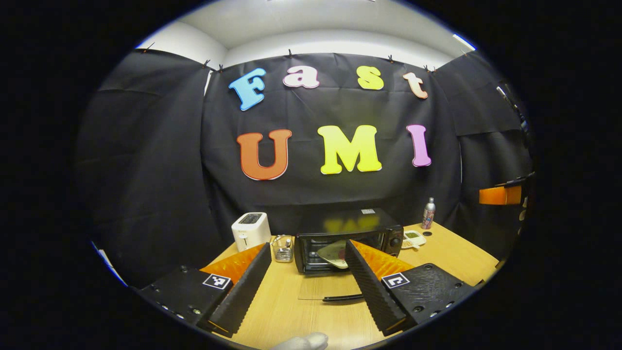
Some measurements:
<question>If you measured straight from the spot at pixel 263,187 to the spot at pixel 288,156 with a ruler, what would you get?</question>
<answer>22.4 centimeters</answer>
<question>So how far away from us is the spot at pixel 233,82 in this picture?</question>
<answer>75.1 centimeters</answer>
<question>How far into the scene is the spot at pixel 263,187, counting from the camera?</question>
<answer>77.7 centimeters</answer>
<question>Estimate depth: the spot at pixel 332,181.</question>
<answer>76.7 centimeters</answer>
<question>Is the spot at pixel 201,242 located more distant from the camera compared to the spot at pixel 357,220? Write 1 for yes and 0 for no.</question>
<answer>1</answer>
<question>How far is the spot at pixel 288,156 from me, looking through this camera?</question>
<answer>77.4 centimeters</answer>
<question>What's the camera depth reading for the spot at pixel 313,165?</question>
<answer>77.2 centimeters</answer>
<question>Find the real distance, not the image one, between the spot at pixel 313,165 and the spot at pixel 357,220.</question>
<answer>40.5 centimeters</answer>
